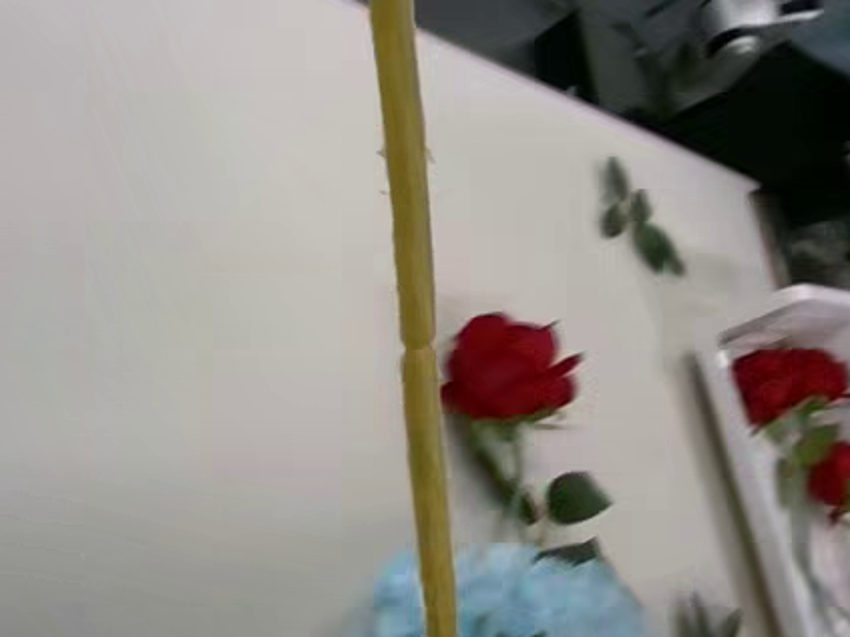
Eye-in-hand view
> So between the dark leaf near (577, 495) and the red rose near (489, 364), which one is the smaller item in reality? Answer in JSON.
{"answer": "dark leaf"}
> For reaching the dark leaf near (577, 495), does the serrated green leaf near (613, 222) go up or down in the picture? Answer in JSON.
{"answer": "down"}
> quick one: in the image, would the red rose go down or up to get to the dark leaf near (577, 495)? Answer in JSON.
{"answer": "down"}
> With the serrated green leaf near (613, 222) as the destination, does the dark leaf near (577, 495) travel closer to the camera or farther from the camera? Answer in JSON.
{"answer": "farther"}
> Toward which side of the image, left or right, must the dark leaf near (577, 495) move to be horizontally centred? Answer in JSON.
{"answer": "left"}
> So to get the red rose to the serrated green leaf near (613, 222), are we moving it closer to the camera or farther from the camera? Answer in JSON.
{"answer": "farther"}
